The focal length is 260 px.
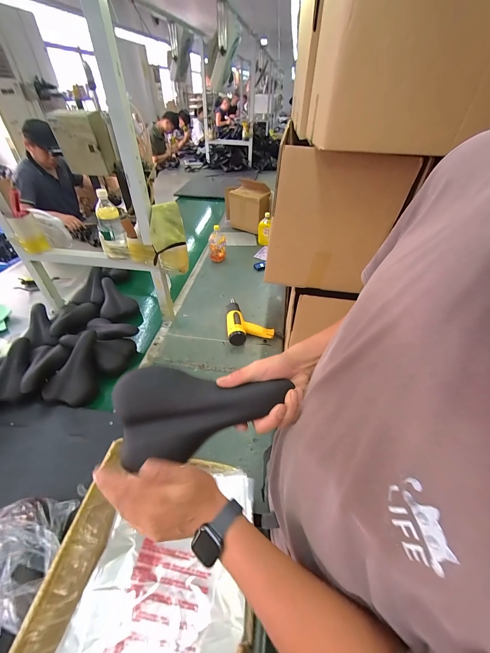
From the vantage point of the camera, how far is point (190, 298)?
124.8 centimetres

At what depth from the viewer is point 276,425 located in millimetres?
363

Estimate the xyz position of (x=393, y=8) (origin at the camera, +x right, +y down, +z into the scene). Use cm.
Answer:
(20.0, -42.8, 34.4)

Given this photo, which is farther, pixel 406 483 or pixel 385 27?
pixel 385 27

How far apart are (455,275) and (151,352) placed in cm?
97.4

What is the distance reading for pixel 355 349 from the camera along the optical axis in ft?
0.871

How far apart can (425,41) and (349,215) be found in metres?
0.294

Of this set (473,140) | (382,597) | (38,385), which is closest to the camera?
(382,597)

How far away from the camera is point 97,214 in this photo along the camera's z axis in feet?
2.769

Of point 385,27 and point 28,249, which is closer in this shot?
point 385,27

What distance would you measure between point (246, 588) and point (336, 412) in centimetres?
23.2

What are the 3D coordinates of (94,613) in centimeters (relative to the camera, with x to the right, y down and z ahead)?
(-26.6, 50.9, 45.3)

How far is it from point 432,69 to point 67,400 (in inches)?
44.98

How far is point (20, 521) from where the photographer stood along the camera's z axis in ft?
1.719

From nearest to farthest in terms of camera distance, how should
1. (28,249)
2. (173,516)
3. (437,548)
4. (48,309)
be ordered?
(437,548), (173,516), (28,249), (48,309)

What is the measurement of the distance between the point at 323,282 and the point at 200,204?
216.2cm

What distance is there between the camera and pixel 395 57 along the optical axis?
382mm

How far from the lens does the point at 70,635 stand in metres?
0.426

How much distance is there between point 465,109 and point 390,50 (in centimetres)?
15.5

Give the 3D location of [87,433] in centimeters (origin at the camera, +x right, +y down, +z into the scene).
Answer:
(-45.7, 30.8, 73.9)

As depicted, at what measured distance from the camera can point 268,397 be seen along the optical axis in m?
0.366

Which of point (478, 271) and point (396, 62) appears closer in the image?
point (478, 271)

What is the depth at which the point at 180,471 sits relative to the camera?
13.37 inches
